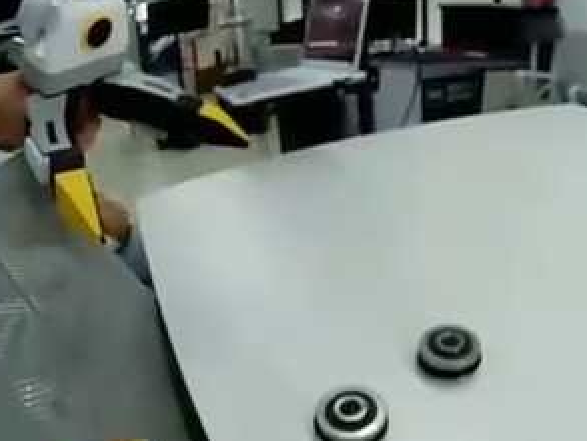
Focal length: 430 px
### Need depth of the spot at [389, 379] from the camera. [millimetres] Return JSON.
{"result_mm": 264}

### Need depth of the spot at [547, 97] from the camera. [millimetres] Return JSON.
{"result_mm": 1951}

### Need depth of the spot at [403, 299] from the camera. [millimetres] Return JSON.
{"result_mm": 337}

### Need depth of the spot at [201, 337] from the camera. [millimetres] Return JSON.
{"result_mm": 333}

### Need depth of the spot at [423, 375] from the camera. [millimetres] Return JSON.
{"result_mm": 262}

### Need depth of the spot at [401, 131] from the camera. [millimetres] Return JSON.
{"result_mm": 772}

